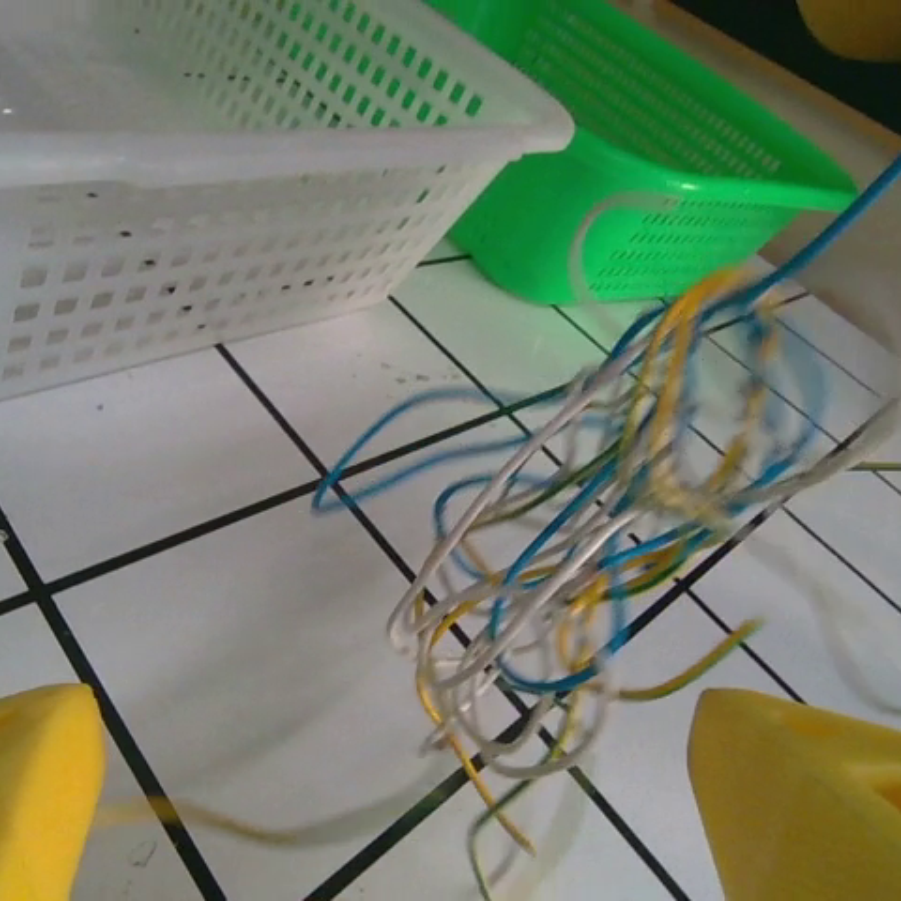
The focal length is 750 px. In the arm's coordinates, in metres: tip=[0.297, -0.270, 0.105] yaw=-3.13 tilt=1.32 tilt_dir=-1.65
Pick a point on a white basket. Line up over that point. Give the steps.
White basket: at (243, 164)
Spot straight below the gripper: below the image
Offset right in the image ≈ -0.042 m
Offset up in the image ≈ 0.122 m
Image right, in the arm's axes = (cos(yaw), sin(yaw)) = (cos(-3.13), sin(-3.13)) = (-1.000, -0.012)
Image up, in the arm's axes = (-sin(yaw), cos(yaw)) = (0.012, -1.000)
Move = offset right * image right + offset up * image up = -0.042 * (-1.000, -0.012) + 0.122 * (0.012, -1.000) = (0.043, -0.121) m
Goal = tip + move = (0.297, -0.270) + (0.043, -0.121) = (0.340, -0.391) m
Distance to move = sqrt(0.043^2 + (-0.121)^2) = 0.128 m
Already lined up (within 0.02 m)? 0.128 >= 0.02, so no
